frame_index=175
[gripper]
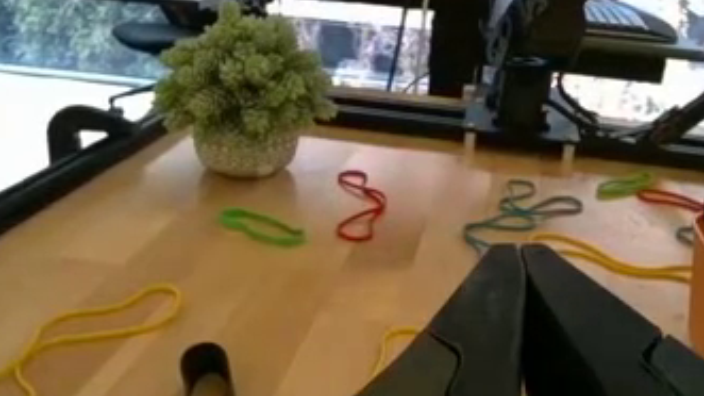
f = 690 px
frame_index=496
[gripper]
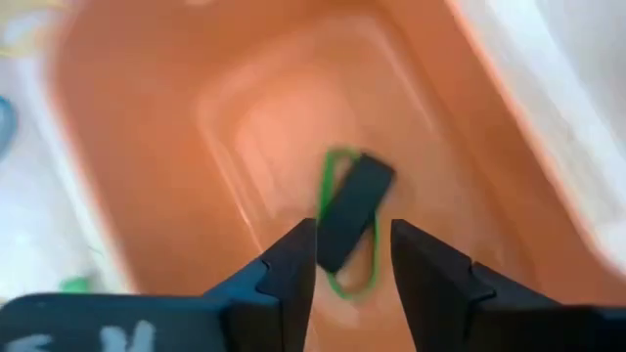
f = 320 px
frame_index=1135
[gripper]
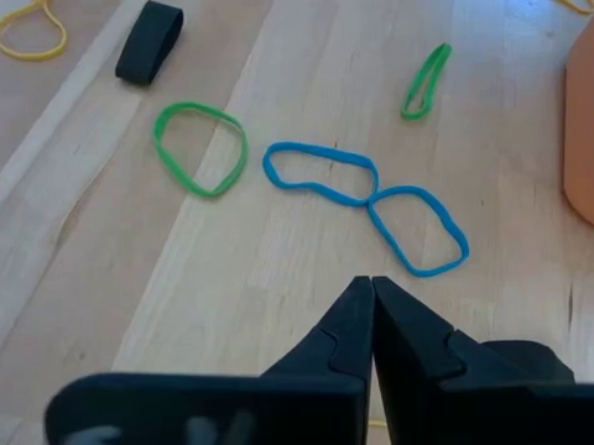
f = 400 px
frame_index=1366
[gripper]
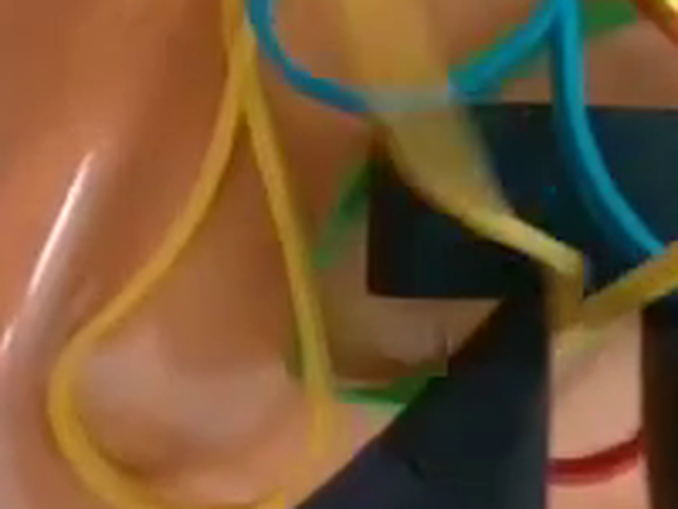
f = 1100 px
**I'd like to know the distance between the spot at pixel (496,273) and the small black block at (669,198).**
21 mm

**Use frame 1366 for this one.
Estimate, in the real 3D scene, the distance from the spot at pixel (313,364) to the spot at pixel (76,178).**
33 mm

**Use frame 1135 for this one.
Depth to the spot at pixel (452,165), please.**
261 mm

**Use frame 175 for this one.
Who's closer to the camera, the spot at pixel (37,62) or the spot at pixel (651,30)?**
the spot at pixel (651,30)

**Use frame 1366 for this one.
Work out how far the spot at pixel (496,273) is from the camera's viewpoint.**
119 mm

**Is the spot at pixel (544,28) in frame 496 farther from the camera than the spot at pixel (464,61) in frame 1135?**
no

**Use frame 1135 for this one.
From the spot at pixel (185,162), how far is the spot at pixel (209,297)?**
81 mm

